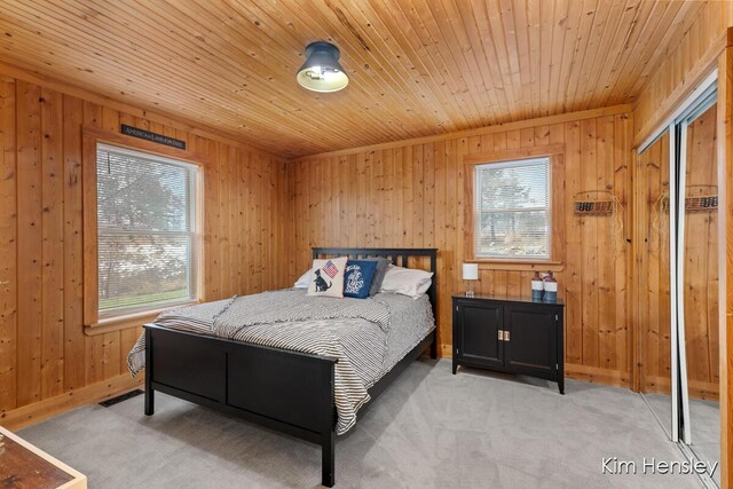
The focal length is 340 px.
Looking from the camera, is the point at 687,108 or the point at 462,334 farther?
the point at 462,334

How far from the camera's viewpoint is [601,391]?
2.97 meters

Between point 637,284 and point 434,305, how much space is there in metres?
1.83

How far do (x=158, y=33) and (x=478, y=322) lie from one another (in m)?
3.30

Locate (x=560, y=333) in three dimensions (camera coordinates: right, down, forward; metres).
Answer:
(1.68, 0.77, 2.95)

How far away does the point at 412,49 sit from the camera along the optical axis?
2.20 metres

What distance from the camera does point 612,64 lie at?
2.39m

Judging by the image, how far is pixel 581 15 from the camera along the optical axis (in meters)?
1.86

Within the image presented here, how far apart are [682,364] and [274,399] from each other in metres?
2.52

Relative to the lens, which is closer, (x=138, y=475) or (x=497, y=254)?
(x=138, y=475)

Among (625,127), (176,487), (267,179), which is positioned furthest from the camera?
(267,179)

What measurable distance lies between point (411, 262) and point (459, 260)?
558 millimetres

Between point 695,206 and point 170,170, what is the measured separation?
4207 mm

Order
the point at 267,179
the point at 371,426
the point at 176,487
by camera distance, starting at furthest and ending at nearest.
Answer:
the point at 267,179, the point at 371,426, the point at 176,487

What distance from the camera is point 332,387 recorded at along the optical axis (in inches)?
71.8

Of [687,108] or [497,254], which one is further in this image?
[497,254]

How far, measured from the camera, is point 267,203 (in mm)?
4543

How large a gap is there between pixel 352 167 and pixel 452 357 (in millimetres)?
2582

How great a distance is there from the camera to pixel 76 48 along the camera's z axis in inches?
85.2

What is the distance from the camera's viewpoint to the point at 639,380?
115 inches

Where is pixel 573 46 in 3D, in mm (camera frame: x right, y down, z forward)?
(1306, -1252, 2156)

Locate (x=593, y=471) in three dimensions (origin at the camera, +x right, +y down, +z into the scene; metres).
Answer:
(1.28, 1.27, 1.91)

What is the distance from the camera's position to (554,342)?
116 inches
